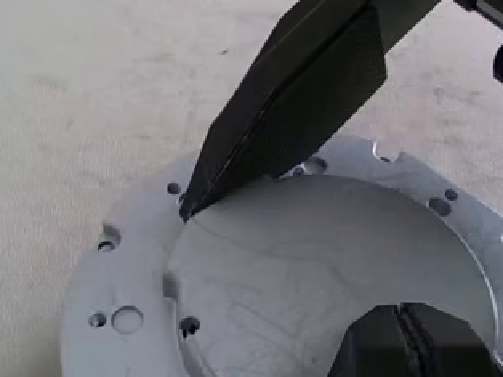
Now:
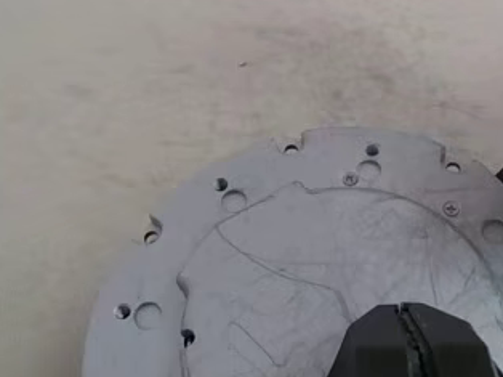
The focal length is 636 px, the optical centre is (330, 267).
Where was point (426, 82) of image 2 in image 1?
[420, 69]
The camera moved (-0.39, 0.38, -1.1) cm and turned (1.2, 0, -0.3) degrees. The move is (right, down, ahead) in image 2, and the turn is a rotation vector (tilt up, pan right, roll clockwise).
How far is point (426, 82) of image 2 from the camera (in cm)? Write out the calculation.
In image 1: (420, 69)
Lens distortion: small
Without the rotation = (420, 69) rotated by (-1.2, 0, 0.3) degrees = (420, 84)
Disparity in x = 420 − 426 = -6 px, too small to triangulate
Depth by eye ≈ 23.4 cm
